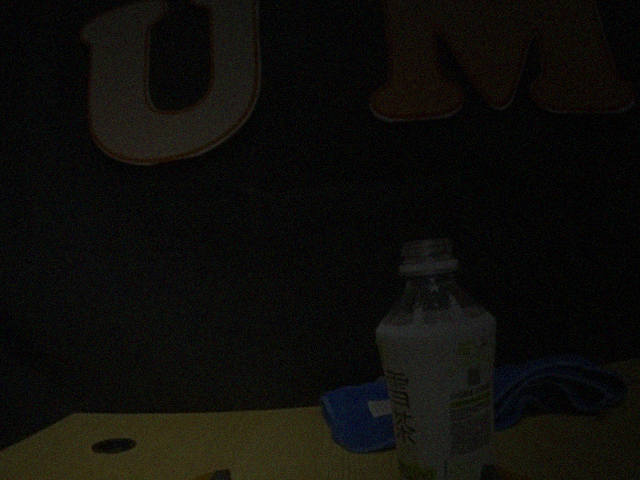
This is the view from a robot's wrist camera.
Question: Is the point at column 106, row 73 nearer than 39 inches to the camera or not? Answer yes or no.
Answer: Yes.

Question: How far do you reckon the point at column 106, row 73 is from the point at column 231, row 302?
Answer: Around 16.7 inches.

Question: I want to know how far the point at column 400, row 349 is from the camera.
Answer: Around 9.2 inches.

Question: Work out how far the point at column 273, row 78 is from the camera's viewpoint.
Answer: Around 24.2 inches.

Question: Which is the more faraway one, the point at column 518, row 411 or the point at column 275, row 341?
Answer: The point at column 275, row 341.

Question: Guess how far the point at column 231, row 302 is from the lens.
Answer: Around 24.9 inches.

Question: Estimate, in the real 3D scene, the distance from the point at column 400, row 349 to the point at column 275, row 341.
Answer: Around 16.7 inches.

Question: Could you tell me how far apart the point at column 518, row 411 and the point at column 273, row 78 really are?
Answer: Around 21.3 inches.

